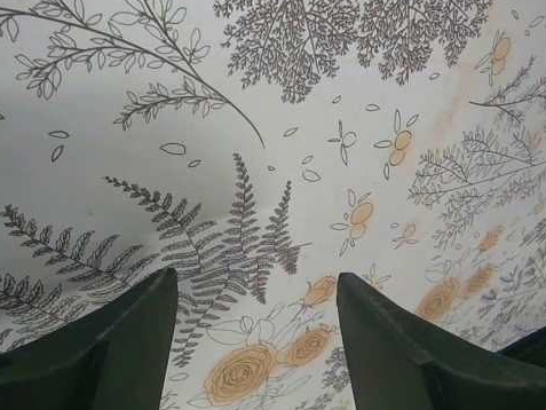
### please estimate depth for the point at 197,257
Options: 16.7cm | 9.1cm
16.7cm

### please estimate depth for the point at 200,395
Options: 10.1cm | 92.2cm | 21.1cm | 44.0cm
21.1cm

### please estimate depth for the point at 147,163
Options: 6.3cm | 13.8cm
13.8cm

